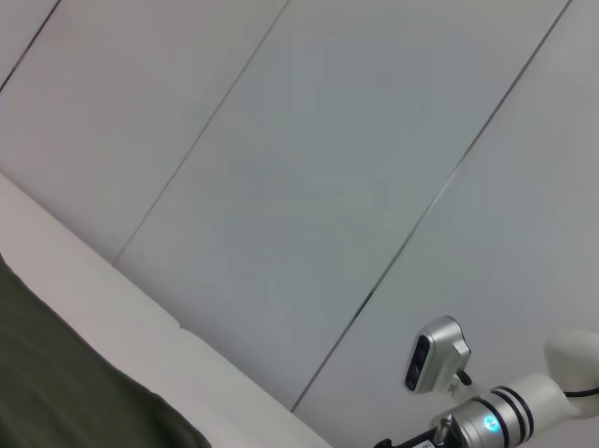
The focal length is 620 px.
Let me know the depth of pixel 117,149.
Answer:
1062 mm
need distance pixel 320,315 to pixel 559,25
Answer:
535 mm
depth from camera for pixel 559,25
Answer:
889 mm
